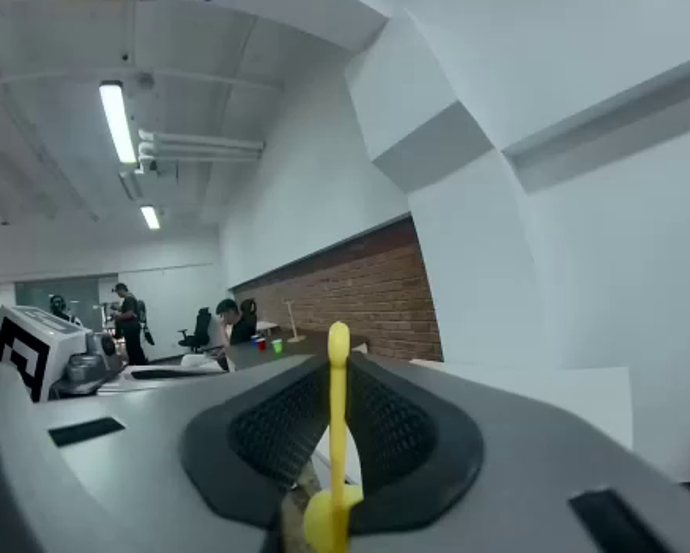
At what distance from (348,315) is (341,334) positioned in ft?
5.497

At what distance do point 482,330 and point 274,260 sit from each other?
2064 millimetres

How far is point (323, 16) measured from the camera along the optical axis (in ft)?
1.844

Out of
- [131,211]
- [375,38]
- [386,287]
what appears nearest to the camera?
[375,38]

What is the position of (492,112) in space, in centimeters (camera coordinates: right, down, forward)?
(50.3, -52.8, 60.4)

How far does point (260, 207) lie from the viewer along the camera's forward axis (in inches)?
100.23

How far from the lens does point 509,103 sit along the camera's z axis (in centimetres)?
54.9

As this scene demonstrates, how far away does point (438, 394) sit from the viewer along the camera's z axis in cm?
7.3

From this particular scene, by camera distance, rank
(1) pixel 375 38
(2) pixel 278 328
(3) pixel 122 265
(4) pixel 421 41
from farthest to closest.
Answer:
1. (3) pixel 122 265
2. (2) pixel 278 328
3. (1) pixel 375 38
4. (4) pixel 421 41

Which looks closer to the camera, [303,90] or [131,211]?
[303,90]

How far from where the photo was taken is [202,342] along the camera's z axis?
4.625m

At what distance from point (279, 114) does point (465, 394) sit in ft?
8.134

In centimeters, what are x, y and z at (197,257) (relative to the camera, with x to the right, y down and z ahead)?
(-342.4, -35.2, 501.4)

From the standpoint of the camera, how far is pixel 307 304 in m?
2.272

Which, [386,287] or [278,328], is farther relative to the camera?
[278,328]

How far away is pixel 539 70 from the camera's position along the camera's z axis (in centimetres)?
43.5

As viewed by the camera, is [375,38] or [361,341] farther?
[361,341]

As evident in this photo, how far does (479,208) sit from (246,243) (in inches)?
123.78

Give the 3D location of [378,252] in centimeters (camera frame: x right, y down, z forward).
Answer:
(20.2, -13.7, 139.9)

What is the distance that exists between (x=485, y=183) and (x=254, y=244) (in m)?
2.770

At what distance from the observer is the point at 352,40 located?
0.685 m

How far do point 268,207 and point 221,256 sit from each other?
3.640 meters

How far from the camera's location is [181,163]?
2686mm
